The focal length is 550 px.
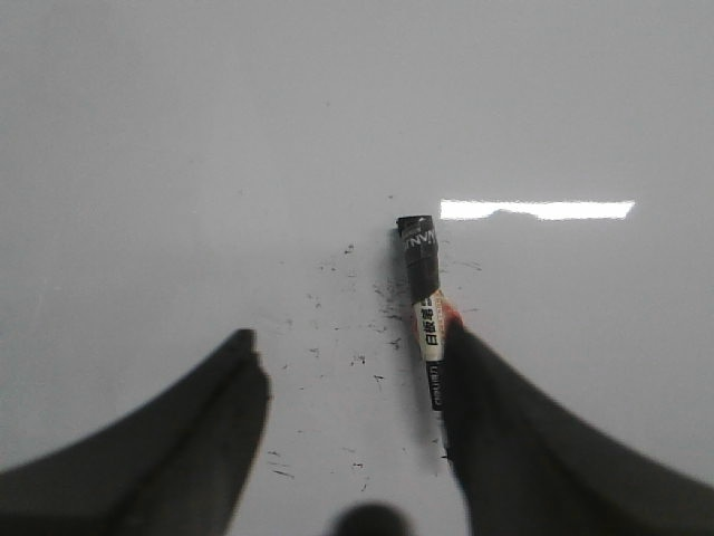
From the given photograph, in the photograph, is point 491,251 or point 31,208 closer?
point 491,251

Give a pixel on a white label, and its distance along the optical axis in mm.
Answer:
[430, 327], 308 mm

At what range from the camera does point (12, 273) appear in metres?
0.355

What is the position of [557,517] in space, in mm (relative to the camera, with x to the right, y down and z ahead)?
(26, 36, 72)

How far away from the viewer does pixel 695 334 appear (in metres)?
0.322

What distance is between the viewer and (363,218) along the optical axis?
33.7cm

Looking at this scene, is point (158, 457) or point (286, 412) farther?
point (286, 412)

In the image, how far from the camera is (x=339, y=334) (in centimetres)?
33.8

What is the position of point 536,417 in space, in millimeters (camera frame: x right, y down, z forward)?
(27, 27, 84)

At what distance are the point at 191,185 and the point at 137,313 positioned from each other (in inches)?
3.44

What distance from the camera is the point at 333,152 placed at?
33.8 cm

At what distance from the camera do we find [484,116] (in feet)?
1.081

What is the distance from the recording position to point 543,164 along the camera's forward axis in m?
0.328

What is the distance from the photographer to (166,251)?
0.346m

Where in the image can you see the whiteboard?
(169, 134)

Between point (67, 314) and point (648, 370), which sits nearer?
point (648, 370)

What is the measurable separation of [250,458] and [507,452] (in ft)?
0.170

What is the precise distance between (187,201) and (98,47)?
4.41 inches

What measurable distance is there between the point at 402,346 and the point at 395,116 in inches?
5.54
